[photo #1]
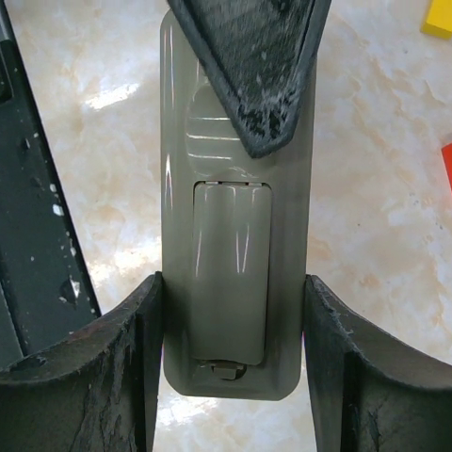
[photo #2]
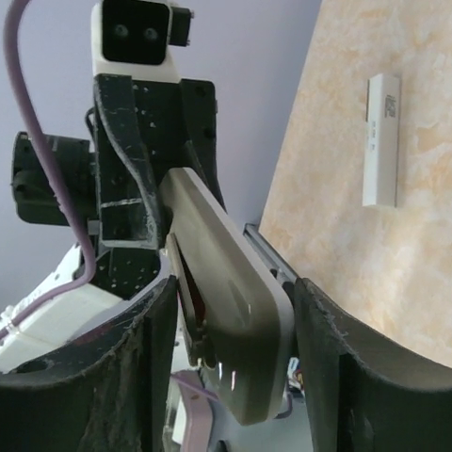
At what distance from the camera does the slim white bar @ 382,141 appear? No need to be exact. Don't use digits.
forty-five centimetres
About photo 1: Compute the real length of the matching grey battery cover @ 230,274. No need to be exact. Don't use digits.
six centimetres
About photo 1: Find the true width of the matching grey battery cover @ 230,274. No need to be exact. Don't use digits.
two centimetres
